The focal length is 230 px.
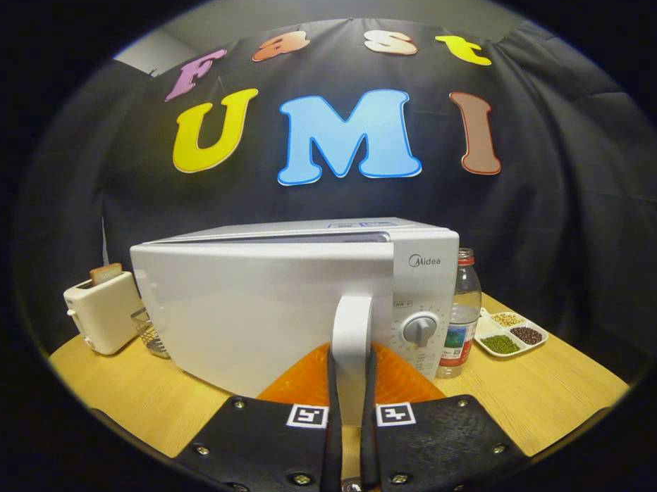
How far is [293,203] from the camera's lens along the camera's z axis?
55.1 cm

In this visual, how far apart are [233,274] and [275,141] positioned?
50.4 cm

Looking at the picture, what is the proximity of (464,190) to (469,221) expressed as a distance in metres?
0.09

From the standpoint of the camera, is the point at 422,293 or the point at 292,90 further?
the point at 292,90

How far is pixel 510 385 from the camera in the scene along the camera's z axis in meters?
0.19

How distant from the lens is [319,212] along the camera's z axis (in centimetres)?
54.3

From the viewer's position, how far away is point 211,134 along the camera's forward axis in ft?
1.79

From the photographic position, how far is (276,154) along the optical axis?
538mm

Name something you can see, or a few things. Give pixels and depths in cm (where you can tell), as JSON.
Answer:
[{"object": "white toaster", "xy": [103, 312]}, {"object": "white microwave", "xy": [261, 308]}, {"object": "water bottle", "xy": [463, 316]}, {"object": "round dial", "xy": [419, 329], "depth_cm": 21.9}, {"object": "wire basket", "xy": [152, 335]}, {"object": "wooden table", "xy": [549, 400]}]

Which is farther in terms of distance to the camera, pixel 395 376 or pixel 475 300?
pixel 475 300

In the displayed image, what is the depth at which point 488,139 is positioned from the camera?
0.46 meters

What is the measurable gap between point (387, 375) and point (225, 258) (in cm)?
14.1

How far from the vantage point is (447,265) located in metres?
0.21

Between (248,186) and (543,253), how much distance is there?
867 mm

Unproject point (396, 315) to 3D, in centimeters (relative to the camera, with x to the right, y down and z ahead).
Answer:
(7.0, 8.4, 22.3)

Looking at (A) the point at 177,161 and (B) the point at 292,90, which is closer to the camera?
(B) the point at 292,90

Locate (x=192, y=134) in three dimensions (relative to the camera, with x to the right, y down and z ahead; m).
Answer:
(-0.437, -0.405, 0.551)

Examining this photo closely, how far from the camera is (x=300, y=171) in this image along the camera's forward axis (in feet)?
1.75
